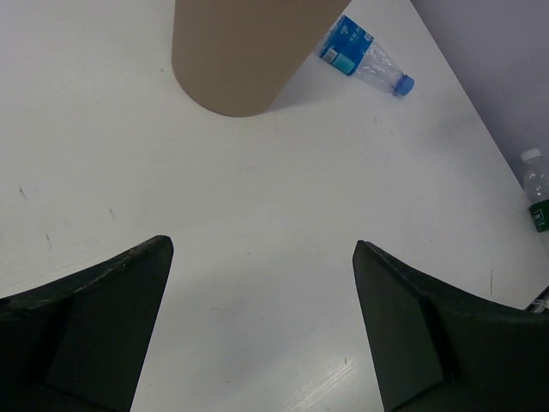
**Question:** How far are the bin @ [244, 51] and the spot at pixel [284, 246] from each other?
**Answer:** In the real scene, the bin @ [244, 51] and the spot at pixel [284, 246] are separated by 23.2 centimetres, point to point.

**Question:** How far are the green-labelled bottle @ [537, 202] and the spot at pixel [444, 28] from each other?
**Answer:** In the real scene, the green-labelled bottle @ [537, 202] and the spot at pixel [444, 28] are separated by 42.3 centimetres, point to point.

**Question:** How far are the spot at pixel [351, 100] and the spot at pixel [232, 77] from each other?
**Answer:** In the real scene, the spot at pixel [351, 100] and the spot at pixel [232, 77] are separated by 25.8 centimetres, point to point.

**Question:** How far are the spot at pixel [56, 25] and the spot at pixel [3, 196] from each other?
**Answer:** In the real scene, the spot at pixel [56, 25] and the spot at pixel [3, 196] are separated by 22.6 centimetres, point to point.

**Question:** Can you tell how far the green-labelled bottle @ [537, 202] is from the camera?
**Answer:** Measured from the camera, the green-labelled bottle @ [537, 202] is 68.3 centimetres away.

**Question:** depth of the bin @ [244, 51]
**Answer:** The camera is separated from the bin @ [244, 51] by 34.5 centimetres.

